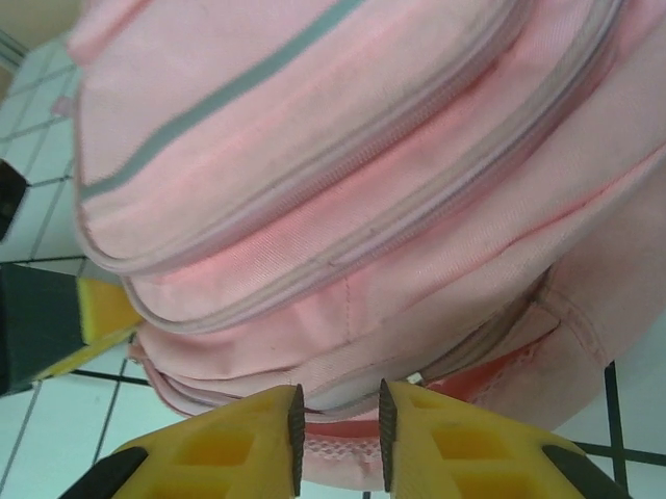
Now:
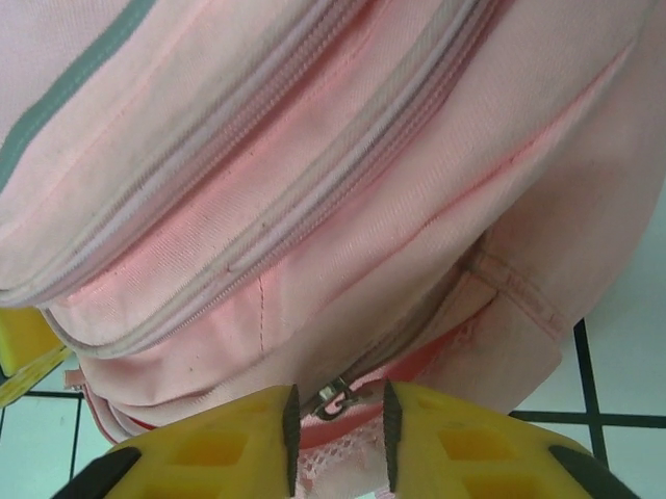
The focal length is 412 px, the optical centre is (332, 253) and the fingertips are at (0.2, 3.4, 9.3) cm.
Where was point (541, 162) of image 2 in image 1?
[608, 206]
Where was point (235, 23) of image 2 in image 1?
[377, 74]
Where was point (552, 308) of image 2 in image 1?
[598, 342]
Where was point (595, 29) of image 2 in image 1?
[656, 116]
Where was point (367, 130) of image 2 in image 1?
[470, 167]
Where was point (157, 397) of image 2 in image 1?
[233, 372]
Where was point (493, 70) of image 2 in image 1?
[575, 134]
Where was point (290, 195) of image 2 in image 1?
[398, 210]
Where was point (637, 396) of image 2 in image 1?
[660, 437]
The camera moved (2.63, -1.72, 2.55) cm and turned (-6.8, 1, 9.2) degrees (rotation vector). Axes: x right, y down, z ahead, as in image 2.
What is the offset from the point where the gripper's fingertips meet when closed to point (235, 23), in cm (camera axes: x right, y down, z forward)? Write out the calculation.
In image 1: (377, 74)
Lens distortion: small
Corrected for the turn = (377, 74) rotated by (6.8, -1, -9.2) degrees = (337, 8)
Disparity in x = 337 − 235 = 102 px
Pixels from centre = 337 − 332 = 5 px
Depth = (focal length × move right − pixels from centre × move ahead) ÷ disparity = (412 × 2.63 − 5 × 2.55) ÷ 102 = (1083.56 − 12.75) ÷ 102 = 1070.81 ÷ 102 = 10.5 cm
Right of the camera = (x − centre x) × depth ÷ focal length = (235 − 332) × 10.5 ÷ 412 = -2.5 cm
Down from the camera = (y − centre y) × depth ÷ focal length = (23 − 253) × 10.5 ÷ 412 = -5.9 cm
Offset = (right, down, depth) − fingertips = (-2.5, -5.9, 10.5) − (0.2, 3.4, 9.3) = (-2.7, -9.3, 1.2) cm
Between the fingers? no
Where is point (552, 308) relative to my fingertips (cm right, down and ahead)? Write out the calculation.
In image 1: (598, 342)
Lens distortion: small
Corrected for the turn = (598, 342) rotated by (6.8, -1, -9.2) degrees = (591, 250)
Disparity in y = 250 − 308 = -58 px
Pixels from centre = 250 − 253 = -3 px
Depth = (focal length × move down − pixels from centre × move ahead) ÷ disparity = (412 × (-1.72) − (-3) × 2.55) ÷ (-58) = (-708.64 − (-7.65)) ÷ (-58) = -700.99 ÷ (-58) = 12.1 cm
Right of the camera = (x − centre x) × depth ÷ focal length = (552 − 332) × 12.1 ÷ 412 = 6.5 cm
Down from the camera = (y − centre y) × depth ÷ focal length = (308 − 253) × 12.1 ÷ 412 = 1.6 cm
Offset = (right, down, depth) − fingertips = (6.5, 1.6, 12.1) − (0.2, 3.4, 9.3) = (6.3, -1.8, 2.8) cm
Between the fingers? no
